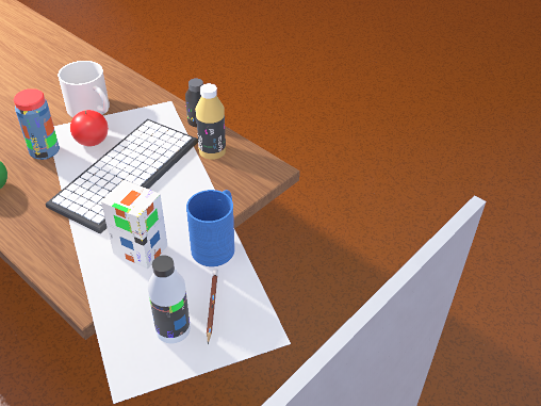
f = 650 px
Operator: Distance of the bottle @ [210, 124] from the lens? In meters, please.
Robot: 1.23
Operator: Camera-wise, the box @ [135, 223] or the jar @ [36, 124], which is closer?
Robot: box
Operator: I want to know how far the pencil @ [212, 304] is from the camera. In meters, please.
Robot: 1.03
